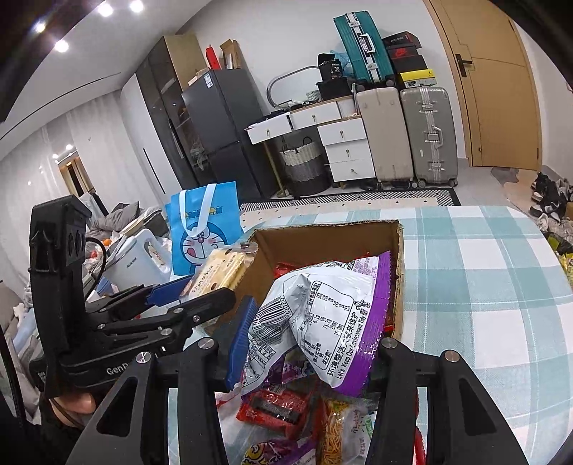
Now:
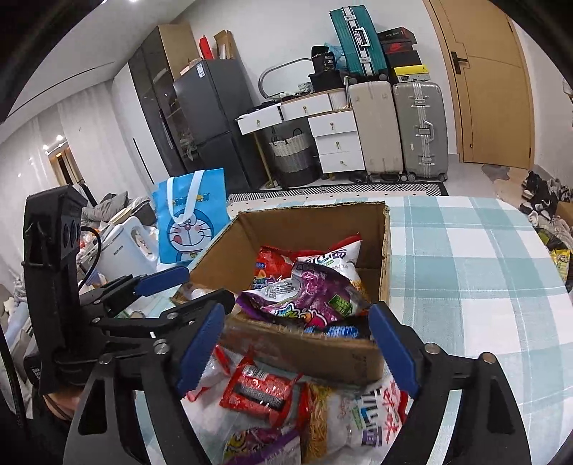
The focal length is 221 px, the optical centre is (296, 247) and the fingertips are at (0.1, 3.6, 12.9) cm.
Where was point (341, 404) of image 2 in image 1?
[355, 418]
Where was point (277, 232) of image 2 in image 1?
[293, 249]
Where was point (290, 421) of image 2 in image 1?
[306, 434]
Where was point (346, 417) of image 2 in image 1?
[359, 430]
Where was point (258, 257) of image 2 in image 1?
[275, 274]
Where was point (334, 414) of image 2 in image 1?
[348, 427]
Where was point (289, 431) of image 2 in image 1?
[305, 443]
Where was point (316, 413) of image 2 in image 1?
[330, 427]
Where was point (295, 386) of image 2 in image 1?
[311, 401]
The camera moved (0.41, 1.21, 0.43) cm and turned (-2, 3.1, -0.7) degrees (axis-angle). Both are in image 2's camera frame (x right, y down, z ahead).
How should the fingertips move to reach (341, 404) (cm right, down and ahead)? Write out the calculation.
In image 1: (355, 418)
Lens distortion: too large to triangulate
Depth ≈ 12.3 cm
Right of the camera ≈ 3.1 cm
Down from the camera ≈ 10.9 cm
From the fingertips = (right, down, depth) − fingertips = (3.1, 10.9, 12.3) − (0.1, 3.6, 12.9) = (3.0, 7.3, -0.6) cm
Would the fingertips close on that exact spot? no
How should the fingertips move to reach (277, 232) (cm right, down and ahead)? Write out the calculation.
In image 1: (293, 249)
Lens distortion: small
Without the rotation = (293, 249) rotated by (2, -3.1, 0.7) degrees = (281, 241)
Disparity in y = 241 − 232 = 9 px, too small to triangulate
Depth ≈ 28.9 cm
Right of the camera ≈ -2.6 cm
Down from the camera ≈ -2.1 cm
From the fingertips = (right, down, depth) − fingertips = (-2.6, -2.1, 28.9) − (0.1, 3.6, 12.9) = (-2.7, -5.7, 16.0) cm
Would the fingertips close on that exact spot? no
